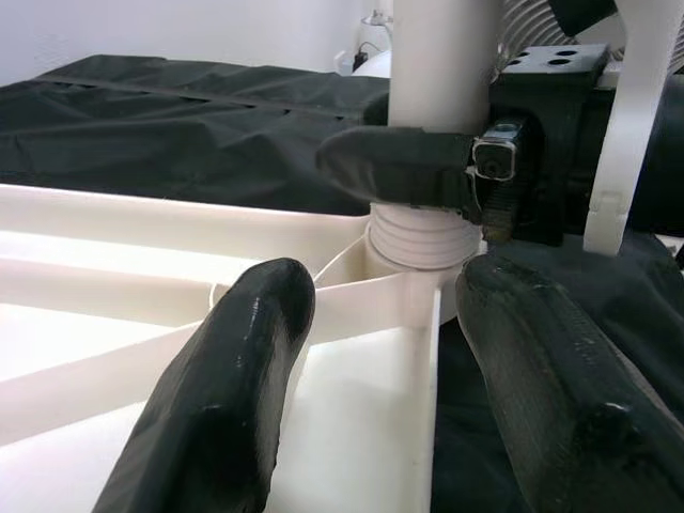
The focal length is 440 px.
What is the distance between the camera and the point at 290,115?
37.4cm

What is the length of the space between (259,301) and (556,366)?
0.155ft

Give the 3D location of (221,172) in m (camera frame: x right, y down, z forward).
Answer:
(-0.087, -0.059, 0.304)

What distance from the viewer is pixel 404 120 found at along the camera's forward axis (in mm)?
153

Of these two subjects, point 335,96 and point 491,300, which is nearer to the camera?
point 491,300

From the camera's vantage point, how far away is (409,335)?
0.180 meters

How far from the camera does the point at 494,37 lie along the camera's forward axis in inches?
5.20

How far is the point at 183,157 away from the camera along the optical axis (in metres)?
0.322

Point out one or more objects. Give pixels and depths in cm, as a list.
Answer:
- upturned white tabletop [128, 310]: 19.4 cm
- white table leg [439, 75]: 13.5 cm

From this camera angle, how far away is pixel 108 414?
157 mm

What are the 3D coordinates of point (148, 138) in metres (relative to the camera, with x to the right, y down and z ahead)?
(-0.160, -0.095, 0.348)

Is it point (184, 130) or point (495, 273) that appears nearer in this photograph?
point (495, 273)

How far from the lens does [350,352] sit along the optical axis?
17.5 cm

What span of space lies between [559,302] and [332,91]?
0.391 meters

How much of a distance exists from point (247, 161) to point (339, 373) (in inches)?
7.87

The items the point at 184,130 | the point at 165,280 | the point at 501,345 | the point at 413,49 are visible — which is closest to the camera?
the point at 501,345

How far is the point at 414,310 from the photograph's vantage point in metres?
0.181
